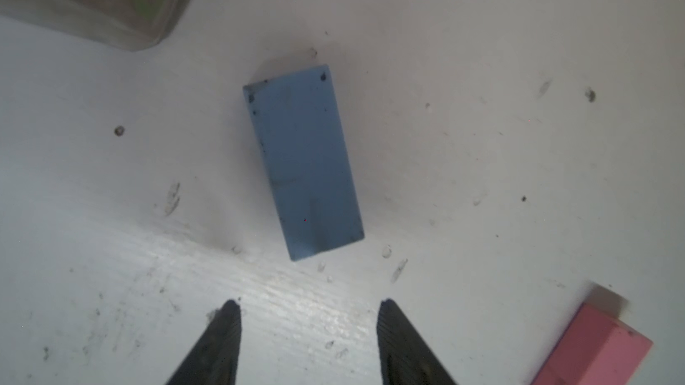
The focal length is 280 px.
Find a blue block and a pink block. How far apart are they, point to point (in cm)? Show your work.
Blue block: pixel (291, 103), depth ≈ 9.1 cm
Pink block: pixel (597, 355), depth ≈ 13.2 cm
Gap in the image plane ≈ 17.6 cm
Depth gap = 13.2 - 9.1 = 4.1 cm
Straight-line distance = √(gap in the image plane² + depth gap²) = √(17.6² + 4.1²) = 18.1 cm
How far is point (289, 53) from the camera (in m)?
0.10
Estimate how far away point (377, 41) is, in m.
0.10
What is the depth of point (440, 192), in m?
0.12
